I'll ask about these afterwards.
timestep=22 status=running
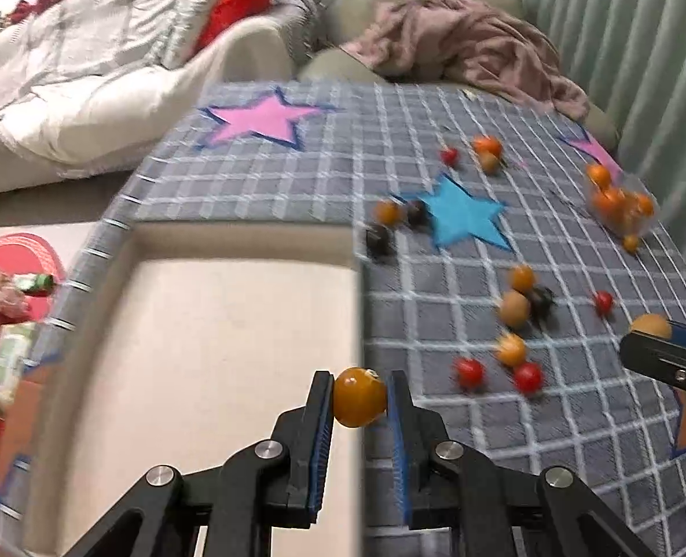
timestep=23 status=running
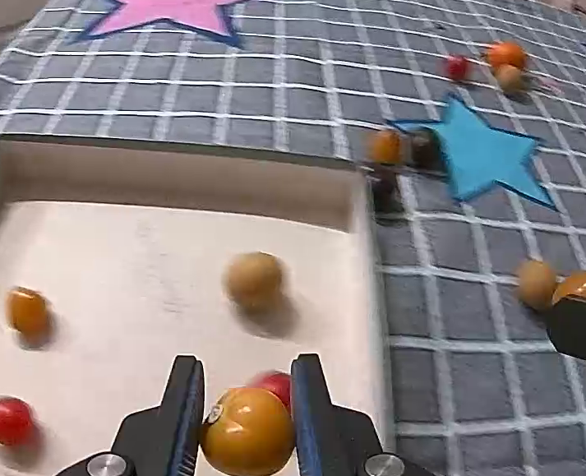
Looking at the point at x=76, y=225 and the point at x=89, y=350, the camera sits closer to the point at x=89, y=350.
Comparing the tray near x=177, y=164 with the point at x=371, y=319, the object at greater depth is the tray near x=177, y=164.
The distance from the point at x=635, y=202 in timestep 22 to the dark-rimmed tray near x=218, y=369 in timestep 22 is 0.484 m.
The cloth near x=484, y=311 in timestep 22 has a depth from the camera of 0.272 m.
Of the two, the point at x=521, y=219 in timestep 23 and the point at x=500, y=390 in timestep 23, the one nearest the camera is the point at x=500, y=390 in timestep 23.
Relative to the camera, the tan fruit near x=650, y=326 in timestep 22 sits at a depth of 0.123 m.
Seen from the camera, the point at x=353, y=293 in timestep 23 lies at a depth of 0.245 m.
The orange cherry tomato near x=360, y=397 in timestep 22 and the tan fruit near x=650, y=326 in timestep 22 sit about 0.144 m from each other.
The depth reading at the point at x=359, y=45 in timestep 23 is 0.430 m.
